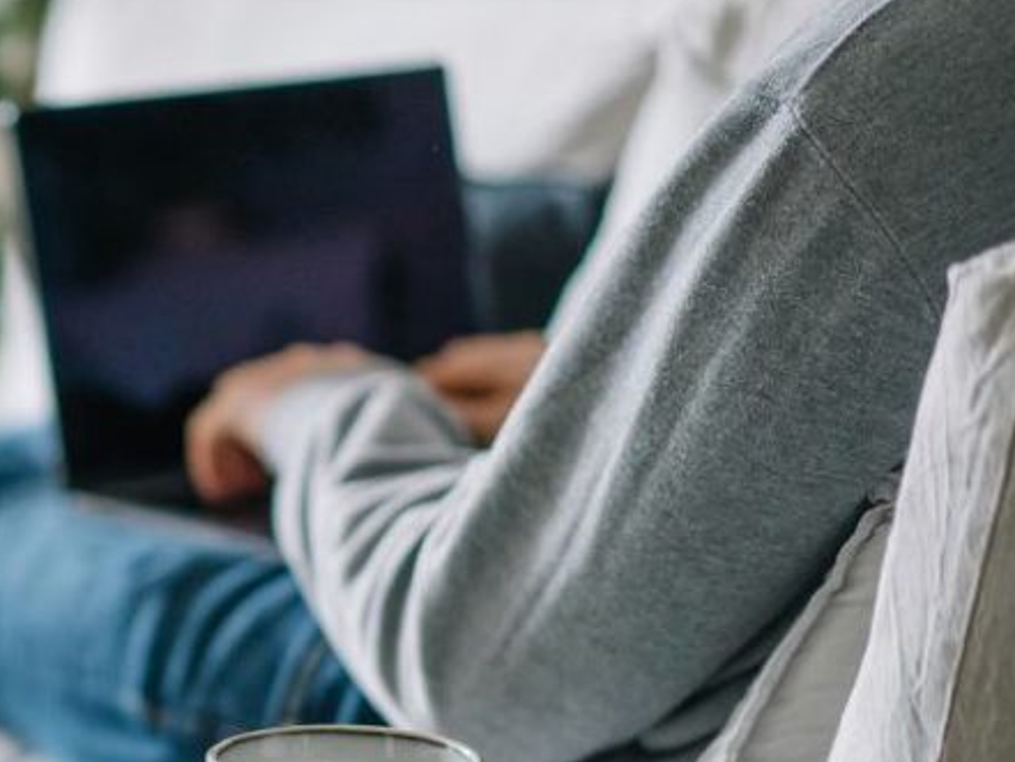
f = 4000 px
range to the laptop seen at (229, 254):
223.0 cm.
